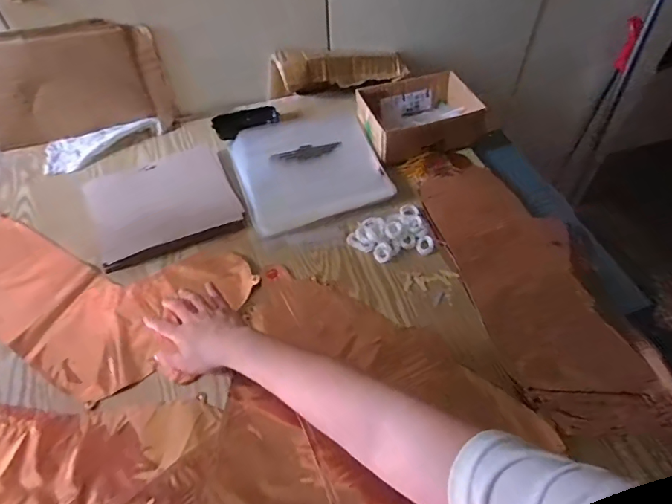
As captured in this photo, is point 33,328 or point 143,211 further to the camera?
point 143,211

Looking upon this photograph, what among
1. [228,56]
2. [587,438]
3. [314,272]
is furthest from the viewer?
[228,56]

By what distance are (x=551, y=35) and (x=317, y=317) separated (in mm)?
936

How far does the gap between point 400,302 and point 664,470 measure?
353mm

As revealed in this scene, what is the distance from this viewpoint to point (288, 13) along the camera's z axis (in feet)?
2.63

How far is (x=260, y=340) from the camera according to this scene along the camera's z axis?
492 millimetres

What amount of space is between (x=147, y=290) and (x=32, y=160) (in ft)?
1.17

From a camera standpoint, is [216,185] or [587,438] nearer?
[587,438]

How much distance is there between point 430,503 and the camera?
342 millimetres

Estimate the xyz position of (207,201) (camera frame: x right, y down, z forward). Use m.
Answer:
(-0.197, -0.077, 0.719)

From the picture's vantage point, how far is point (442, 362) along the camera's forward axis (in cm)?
56.6

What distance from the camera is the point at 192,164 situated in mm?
763

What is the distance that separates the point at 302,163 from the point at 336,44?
10.80 inches

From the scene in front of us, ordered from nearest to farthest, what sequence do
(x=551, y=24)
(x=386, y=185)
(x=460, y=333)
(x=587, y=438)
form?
(x=587, y=438) → (x=460, y=333) → (x=386, y=185) → (x=551, y=24)

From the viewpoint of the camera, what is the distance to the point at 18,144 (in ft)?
2.67

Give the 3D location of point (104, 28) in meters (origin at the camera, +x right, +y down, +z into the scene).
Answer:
(-0.347, -0.337, 0.716)

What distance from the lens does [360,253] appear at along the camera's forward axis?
0.67 m

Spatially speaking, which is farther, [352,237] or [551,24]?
[551,24]

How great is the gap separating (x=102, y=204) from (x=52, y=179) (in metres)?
0.13

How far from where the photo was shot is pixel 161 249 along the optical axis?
0.68 meters

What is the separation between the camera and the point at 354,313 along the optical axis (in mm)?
611

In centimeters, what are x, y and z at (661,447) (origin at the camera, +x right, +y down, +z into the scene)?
(37.4, 22.4, 50.2)

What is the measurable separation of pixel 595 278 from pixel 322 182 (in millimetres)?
446
